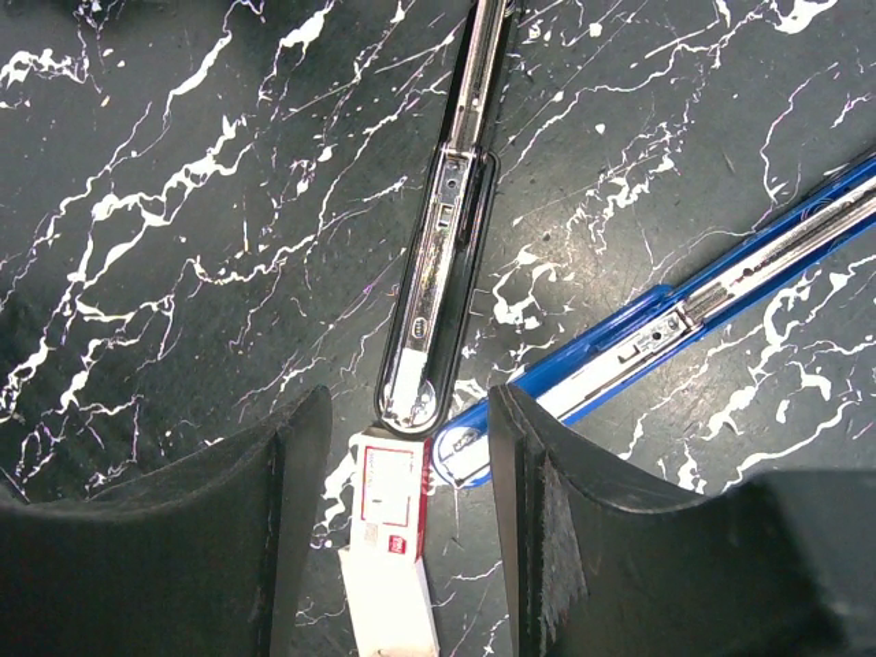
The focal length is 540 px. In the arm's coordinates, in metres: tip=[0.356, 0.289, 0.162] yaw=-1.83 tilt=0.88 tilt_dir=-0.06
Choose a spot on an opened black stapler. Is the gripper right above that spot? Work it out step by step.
Opened black stapler: at (441, 260)
Going straight down, the gripper lands at: (478, 359)
Error right in the image ≈ -0.014 m
Error up in the image ≈ 0.050 m
Image right, in the arm's axes = (cos(yaw), sin(yaw)) = (cos(-1.83), sin(-1.83)) = (-0.256, -0.967)
Image up, in the arm's axes = (-sin(yaw), cos(yaw)) = (0.967, -0.256)
Move = error right × image right + error up × image up = -0.014 × (-0.256, -0.967) + 0.050 × (0.967, -0.256) = (0.052, 0.001) m
Goal = tip + move = (0.356, 0.289) + (0.052, 0.001) = (0.408, 0.290) m
Distance to move = √(0.052² + 0.001²) = 0.052 m
Lined up (within 0.02 m)? 0.052 ≥ 0.02, so no
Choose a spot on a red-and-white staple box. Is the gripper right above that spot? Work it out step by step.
Red-and-white staple box: at (390, 509)
Going straight down, the gripper lands at: (478, 359)
Error right in the image ≈ -0.045 m
Error up in the image ≈ -0.080 m
Image right, in the arm's axes = (cos(yaw), sin(yaw)) = (cos(-1.83), sin(-1.83)) = (-0.256, -0.967)
Image up, in the arm's axes = (-sin(yaw), cos(yaw)) = (0.967, -0.256)
Move = error right × image right + error up × image up = -0.045 × (-0.256, -0.967) + (-0.080) × (0.967, -0.256) = (-0.066, 0.064) m
Goal = tip + move = (0.356, 0.289) + (-0.066, 0.064) = (0.290, 0.353) m
Distance to move = √((-0.066)² + 0.064²) = 0.092 m
Lined up (within 0.02 m)? 0.092 ≥ 0.02, so no
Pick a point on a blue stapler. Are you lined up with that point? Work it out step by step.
Blue stapler: at (685, 312)
Going straight down, the gripper lands at: (478, 359)
Error right in the image ≈ 0.099 m
Error up in the image ≈ 0.025 m
Image right, in the arm's axes = (cos(yaw), sin(yaw)) = (cos(-1.83), sin(-1.83)) = (-0.256, -0.967)
Image up, in the arm's axes = (-sin(yaw), cos(yaw)) = (0.967, -0.256)
Move = error right × image right + error up × image up = 0.099 × (-0.256, -0.967) + 0.025 × (0.967, -0.256) = (-0.001, -0.102) m
Goal = tip + move = (0.356, 0.289) + (-0.001, -0.102) = (0.355, 0.187) m
Distance to move = √((-0.001)² + (-0.102)²) = 0.102 m
Lined up (within 0.02 m)? 0.102 ≥ 0.02, so no
